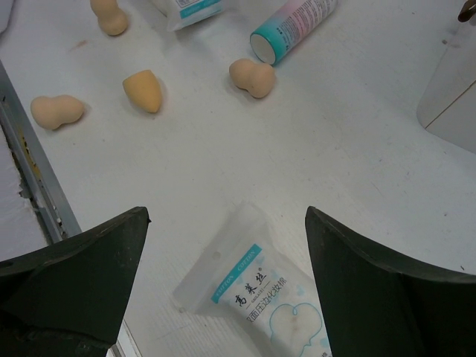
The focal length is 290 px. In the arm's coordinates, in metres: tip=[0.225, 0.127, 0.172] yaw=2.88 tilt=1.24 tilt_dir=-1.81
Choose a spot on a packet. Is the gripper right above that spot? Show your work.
Packet: pixel (240, 280)
Where the gripper would land: (241, 248)
Gap right in the image ~ 0.000 m
Gap up in the image ~ -0.028 m
Image right, in the arm's axes = (cos(yaw), sin(yaw)) = (cos(2.88), sin(2.88)) = (-0.966, 0.259)
Image up, in the arm's axes = (-sin(yaw), cos(yaw)) = (-0.259, -0.966)
Move = gap right * image right + gap up * image up = 0.000 * (-0.966, 0.259) + (-0.028) * (-0.259, -0.966) = (0.007, 0.027) m
Goal = tip + move = (0.225, 0.127) + (0.007, 0.027) = (0.232, 0.154) m
Length of the move = sqrt(0.007**2 + 0.027**2) = 0.028 m
Lined up (within 0.02 m)? 0.028 >= 0.02, so no
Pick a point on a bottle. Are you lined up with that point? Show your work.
Bottle: pixel (294, 20)
Where the gripper would land: (241, 248)
Gap right in the image ~ 0.063 m
Gap up in the image ~ 0.254 m
Image right, in the arm's axes = (cos(yaw), sin(yaw)) = (cos(2.88), sin(2.88)) = (-0.966, 0.259)
Image up, in the arm's axes = (-sin(yaw), cos(yaw)) = (-0.259, -0.966)
Move = gap right * image right + gap up * image up = 0.063 * (-0.966, 0.259) + 0.254 * (-0.259, -0.966) = (-0.127, -0.229) m
Goal = tip + move = (0.225, 0.127) + (-0.127, -0.229) = (0.098, -0.102) m
Length of the move = sqrt((-0.127)**2 + (-0.229)**2) = 0.262 m
Lined up (within 0.02 m)? 0.262 >= 0.02, so no
